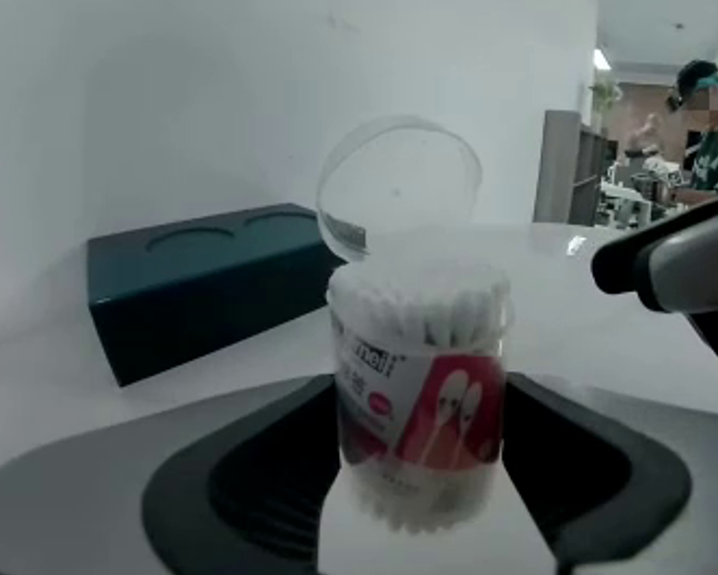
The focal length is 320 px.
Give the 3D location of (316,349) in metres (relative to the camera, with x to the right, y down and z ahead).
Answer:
(-0.035, 0.051, 0.275)

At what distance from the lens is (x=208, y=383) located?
23.8 centimetres

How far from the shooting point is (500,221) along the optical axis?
0.915 meters

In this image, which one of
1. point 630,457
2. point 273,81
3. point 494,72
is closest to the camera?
point 630,457

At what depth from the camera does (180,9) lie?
0.805 ft

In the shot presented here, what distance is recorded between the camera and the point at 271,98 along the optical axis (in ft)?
1.154

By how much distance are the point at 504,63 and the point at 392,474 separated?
36.68 inches

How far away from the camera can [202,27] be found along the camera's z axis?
0.877 feet

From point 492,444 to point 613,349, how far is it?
251 millimetres

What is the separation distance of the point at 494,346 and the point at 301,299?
0.802ft

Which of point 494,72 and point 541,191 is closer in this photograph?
point 494,72

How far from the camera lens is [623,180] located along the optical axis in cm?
283.2

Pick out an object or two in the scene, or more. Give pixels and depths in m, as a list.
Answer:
- container (418, 390): 0.073 m

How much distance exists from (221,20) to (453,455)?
418mm

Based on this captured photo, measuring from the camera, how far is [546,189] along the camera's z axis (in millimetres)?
1056

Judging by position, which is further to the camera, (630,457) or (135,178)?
(135,178)

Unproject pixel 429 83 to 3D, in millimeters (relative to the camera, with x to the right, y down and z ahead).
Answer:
(121, -375, 513)

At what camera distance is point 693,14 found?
5.032 feet
